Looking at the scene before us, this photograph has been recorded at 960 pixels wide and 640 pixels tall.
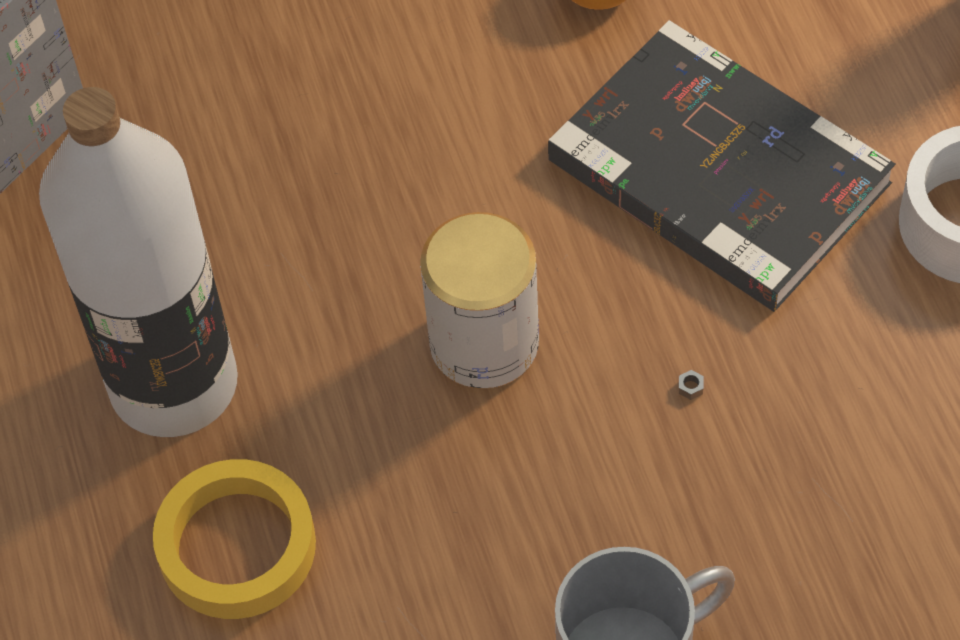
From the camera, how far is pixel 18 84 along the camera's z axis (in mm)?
1628

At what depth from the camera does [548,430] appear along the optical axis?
5.143 feet

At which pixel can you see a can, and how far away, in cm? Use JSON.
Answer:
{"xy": [481, 299], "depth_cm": 149.3}

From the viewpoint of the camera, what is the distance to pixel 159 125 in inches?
67.26

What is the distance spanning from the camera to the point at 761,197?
64.06 inches

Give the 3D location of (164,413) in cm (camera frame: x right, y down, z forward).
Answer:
(-20.7, 6.1, 154.8)

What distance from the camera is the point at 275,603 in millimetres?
1505

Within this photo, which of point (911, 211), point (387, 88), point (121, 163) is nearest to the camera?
point (121, 163)

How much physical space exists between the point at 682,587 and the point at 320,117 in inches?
19.06

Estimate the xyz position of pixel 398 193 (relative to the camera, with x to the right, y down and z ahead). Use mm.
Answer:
(-58, -89, 1670)

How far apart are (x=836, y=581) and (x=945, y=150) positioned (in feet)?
1.04

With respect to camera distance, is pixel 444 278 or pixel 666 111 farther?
pixel 666 111

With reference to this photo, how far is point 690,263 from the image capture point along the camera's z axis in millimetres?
1630

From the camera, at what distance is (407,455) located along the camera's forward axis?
1562mm

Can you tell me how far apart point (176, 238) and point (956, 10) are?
25.56 inches

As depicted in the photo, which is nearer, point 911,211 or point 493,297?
point 493,297

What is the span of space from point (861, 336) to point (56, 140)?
59.1cm

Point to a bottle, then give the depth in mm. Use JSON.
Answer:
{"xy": [138, 269], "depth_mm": 1400}

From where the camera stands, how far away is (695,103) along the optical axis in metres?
1.67
